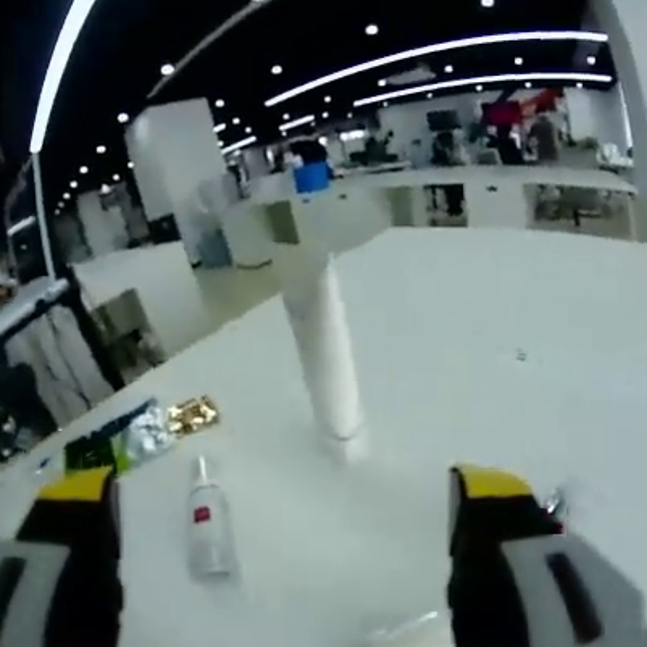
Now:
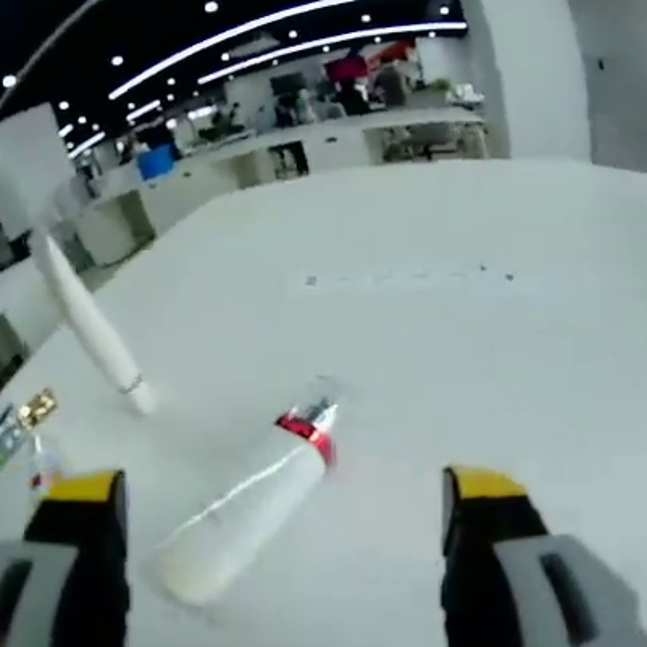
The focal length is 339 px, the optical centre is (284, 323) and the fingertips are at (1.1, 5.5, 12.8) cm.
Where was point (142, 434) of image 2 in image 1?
[332, 482]
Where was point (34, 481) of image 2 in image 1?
[200, 513]
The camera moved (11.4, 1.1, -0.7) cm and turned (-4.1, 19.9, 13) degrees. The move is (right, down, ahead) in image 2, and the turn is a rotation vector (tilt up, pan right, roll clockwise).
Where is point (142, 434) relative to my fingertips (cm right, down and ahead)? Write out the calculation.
Match in image 1: (332, 482)
Lens distortion: too large to triangulate
Depth ≈ 27.4 cm
Right of the camera ≈ -12.7 cm
Down from the camera ≈ 10.0 cm
Offset = (right, down, depth) − fingertips = (-12.7, 10.0, 27.4) − (1.1, 5.5, 12.8) = (-13.8, 4.5, 14.6) cm
Would closing now pinch that exact spot? no
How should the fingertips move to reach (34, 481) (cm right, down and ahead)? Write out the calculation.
Match in image 1: (200, 513)
Lens distortion: too large to triangulate
Depth ≈ 21.5 cm
Right of the camera ≈ -22.2 cm
Down from the camera ≈ 14.1 cm
Offset = (right, down, depth) − fingertips = (-22.2, 14.1, 21.5) − (1.1, 5.5, 12.8) = (-23.3, 8.6, 8.7) cm
Would closing now pinch that exact spot? no
